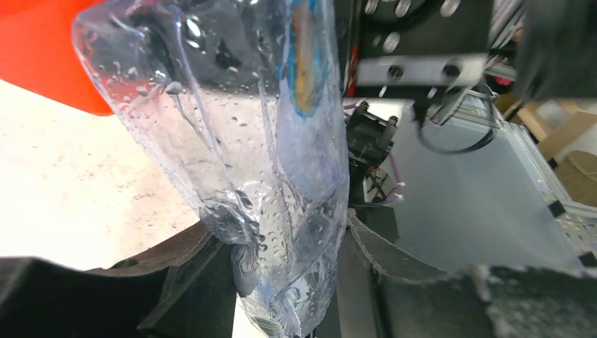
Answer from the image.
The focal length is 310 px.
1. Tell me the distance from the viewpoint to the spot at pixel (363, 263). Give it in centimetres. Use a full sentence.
The spot at pixel (363, 263) is at a depth of 7.7 centimetres.
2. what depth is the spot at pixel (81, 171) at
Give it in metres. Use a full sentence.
From where the picture was taken, the spot at pixel (81, 171) is about 0.441 metres away.
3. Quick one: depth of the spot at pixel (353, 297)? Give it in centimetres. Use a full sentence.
The spot at pixel (353, 297) is at a depth of 9.1 centimetres.
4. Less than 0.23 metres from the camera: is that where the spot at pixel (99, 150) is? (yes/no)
no
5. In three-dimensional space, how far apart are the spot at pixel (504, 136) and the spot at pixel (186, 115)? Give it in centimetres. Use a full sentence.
As the crow flies, the spot at pixel (504, 136) to the spot at pixel (186, 115) is 93.5 centimetres.
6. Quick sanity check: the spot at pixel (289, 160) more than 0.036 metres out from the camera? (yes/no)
yes
